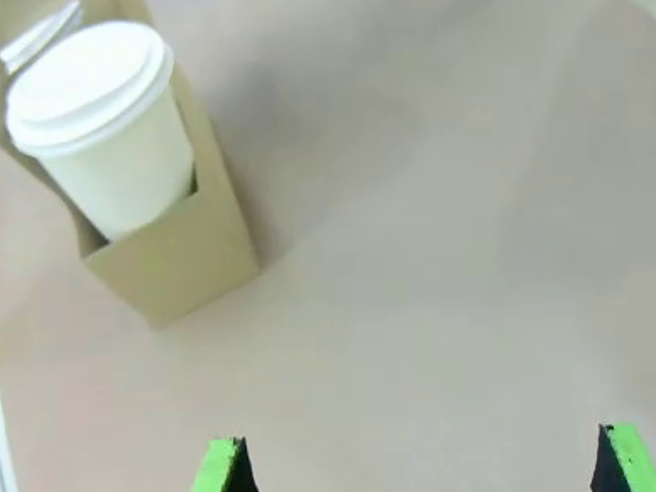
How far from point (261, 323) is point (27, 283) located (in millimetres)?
230

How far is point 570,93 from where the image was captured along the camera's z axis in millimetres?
418

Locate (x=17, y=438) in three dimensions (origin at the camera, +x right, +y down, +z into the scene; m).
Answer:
(-0.235, 0.136, 0.405)

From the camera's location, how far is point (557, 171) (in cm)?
38.7

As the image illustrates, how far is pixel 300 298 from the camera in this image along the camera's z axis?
1.291 feet

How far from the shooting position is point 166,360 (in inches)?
15.69

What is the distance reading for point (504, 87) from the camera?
438mm

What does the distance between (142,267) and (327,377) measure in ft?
0.42

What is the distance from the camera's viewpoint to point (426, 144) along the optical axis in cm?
42.9

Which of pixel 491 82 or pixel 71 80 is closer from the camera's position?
pixel 71 80

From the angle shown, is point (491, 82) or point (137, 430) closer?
point (137, 430)

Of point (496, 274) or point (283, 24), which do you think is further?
point (283, 24)

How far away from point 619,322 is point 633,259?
4.3 cm

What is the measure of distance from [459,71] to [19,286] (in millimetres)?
399

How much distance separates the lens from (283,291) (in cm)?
39.9

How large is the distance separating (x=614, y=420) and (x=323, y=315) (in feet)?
0.60

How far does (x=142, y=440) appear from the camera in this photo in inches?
14.71

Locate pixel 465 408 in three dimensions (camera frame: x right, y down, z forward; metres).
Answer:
(0.075, 0.089, 0.325)

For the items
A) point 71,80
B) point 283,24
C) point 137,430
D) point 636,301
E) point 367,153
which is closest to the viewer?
point 71,80

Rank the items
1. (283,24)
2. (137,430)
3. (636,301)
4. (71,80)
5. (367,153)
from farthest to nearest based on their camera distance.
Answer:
1. (283,24)
2. (367,153)
3. (137,430)
4. (636,301)
5. (71,80)

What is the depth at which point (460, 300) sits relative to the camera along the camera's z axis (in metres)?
0.36

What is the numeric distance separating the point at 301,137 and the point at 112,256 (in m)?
0.18

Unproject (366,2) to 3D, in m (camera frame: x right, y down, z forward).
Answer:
(0.030, -0.223, 0.537)
